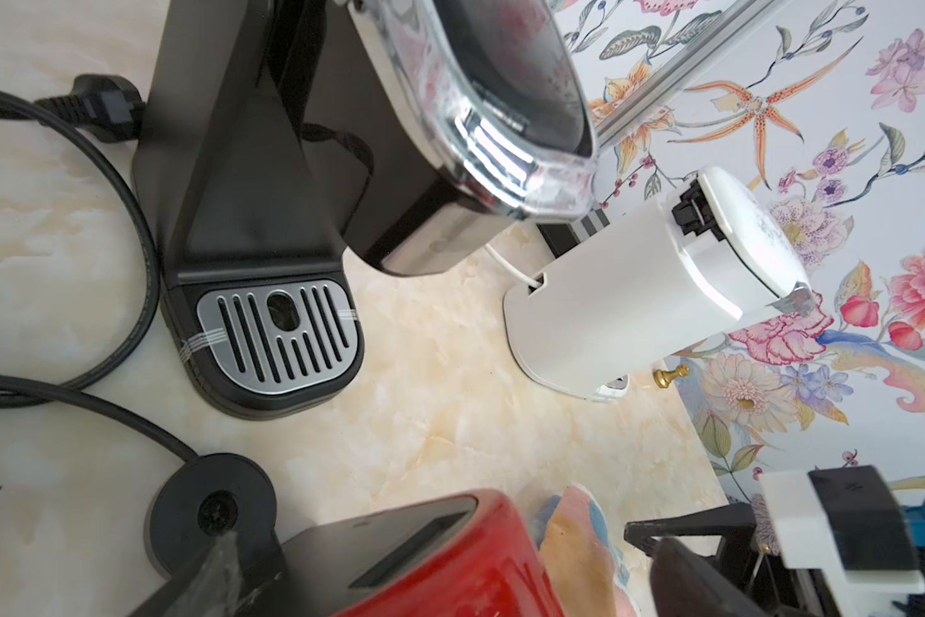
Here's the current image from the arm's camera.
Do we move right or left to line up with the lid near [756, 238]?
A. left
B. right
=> B.
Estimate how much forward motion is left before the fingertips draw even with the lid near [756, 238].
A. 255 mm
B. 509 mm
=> A.
